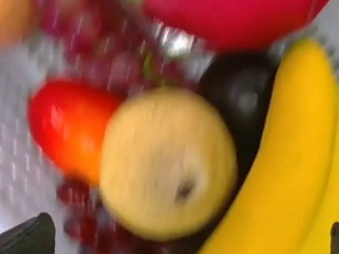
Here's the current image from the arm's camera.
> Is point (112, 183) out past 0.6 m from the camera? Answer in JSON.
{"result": false}
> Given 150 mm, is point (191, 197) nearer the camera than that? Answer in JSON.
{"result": false}
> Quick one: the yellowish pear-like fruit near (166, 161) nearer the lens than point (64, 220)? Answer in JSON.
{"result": true}
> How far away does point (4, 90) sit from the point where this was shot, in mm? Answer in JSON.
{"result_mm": 331}
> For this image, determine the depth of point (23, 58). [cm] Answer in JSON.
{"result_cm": 35.2}
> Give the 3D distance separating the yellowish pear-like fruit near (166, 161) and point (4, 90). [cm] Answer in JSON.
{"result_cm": 15.6}
